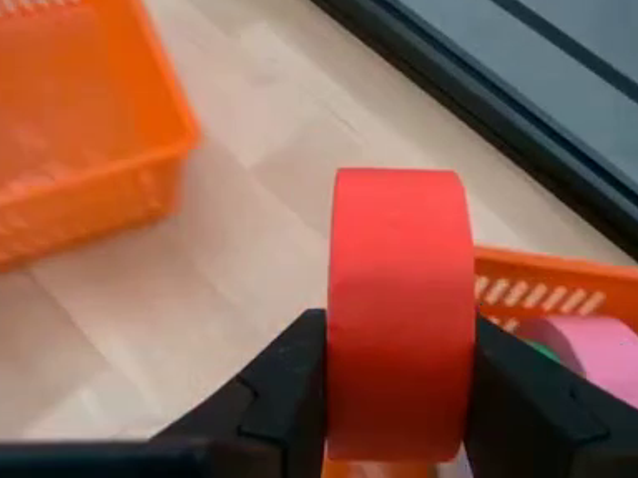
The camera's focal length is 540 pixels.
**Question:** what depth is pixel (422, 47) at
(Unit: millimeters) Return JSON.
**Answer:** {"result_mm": 266}

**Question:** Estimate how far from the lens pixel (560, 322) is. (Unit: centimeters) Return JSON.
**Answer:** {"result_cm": 16.5}

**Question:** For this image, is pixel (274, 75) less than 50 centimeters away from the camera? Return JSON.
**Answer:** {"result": true}

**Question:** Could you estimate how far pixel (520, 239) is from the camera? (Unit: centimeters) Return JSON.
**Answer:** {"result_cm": 24.1}

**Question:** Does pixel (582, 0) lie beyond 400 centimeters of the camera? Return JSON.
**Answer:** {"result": false}

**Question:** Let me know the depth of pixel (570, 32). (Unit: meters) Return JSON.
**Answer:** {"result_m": 1.577}

